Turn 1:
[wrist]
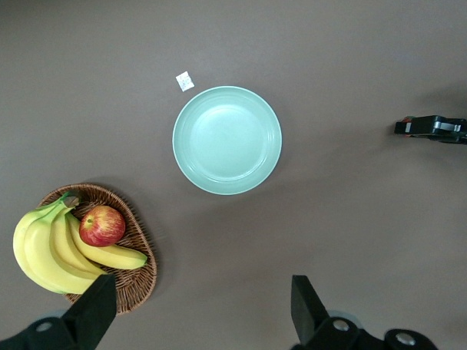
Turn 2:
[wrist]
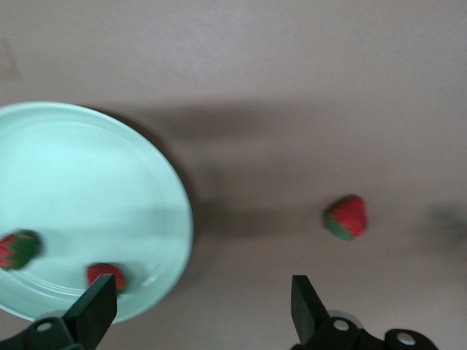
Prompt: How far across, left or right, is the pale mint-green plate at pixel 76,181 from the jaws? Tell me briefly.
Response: 112 millimetres left.

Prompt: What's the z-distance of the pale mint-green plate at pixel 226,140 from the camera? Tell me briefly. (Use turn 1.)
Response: I'd estimate 557 millimetres.

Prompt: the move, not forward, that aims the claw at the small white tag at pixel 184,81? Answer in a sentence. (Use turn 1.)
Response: Move 61 millimetres left and 189 millimetres up to align with the small white tag at pixel 184,81.

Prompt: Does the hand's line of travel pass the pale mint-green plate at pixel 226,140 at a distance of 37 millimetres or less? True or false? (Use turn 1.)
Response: False

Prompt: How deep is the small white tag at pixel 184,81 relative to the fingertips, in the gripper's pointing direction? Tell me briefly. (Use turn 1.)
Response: Looks like 395 millimetres.

